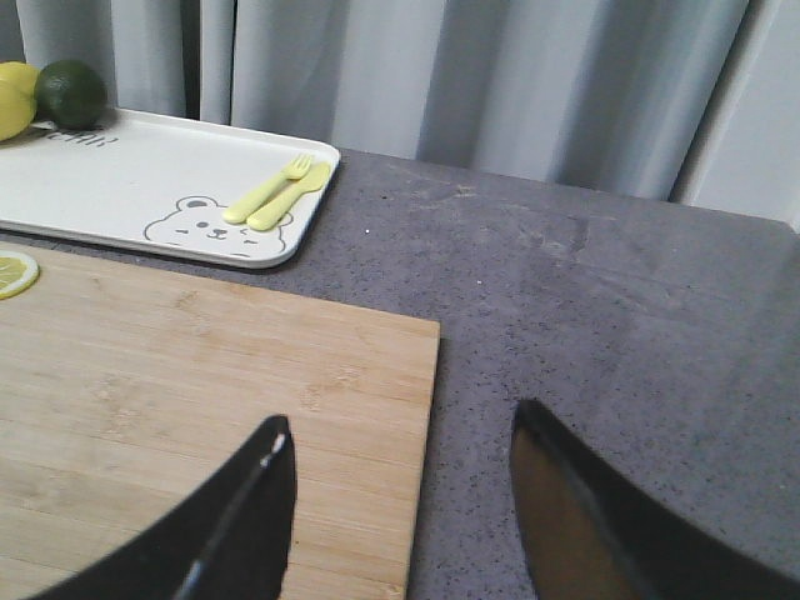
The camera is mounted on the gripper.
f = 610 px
Query: Check whether the lemon at pixel 26,268 lies right of the TCP.
Result: No
Query: Are my finger tips less than 19 inches off from the wooden board at pixel 140,374?
Result: Yes
Query: Forward distance along the gripper's axis, fingertips to the lemon at pixel 26,268? Say it as you would aloud.
Result: Twelve inches
